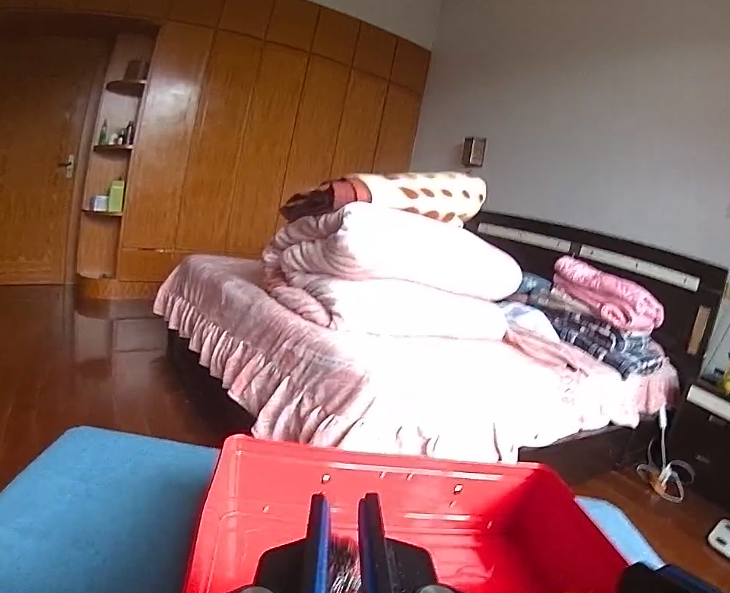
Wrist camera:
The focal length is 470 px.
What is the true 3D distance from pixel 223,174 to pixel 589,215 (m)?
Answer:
approx 2.453 meters
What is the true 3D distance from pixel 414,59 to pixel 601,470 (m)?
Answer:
approx 3.613 meters
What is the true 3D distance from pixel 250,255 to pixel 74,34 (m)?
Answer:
approx 2.347 meters
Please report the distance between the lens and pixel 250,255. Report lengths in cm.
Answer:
Maybe 343.9 centimeters.
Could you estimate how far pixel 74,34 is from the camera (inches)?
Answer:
104.3 inches.
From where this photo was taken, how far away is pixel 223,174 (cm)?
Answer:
I'd estimate 319.4 centimeters.
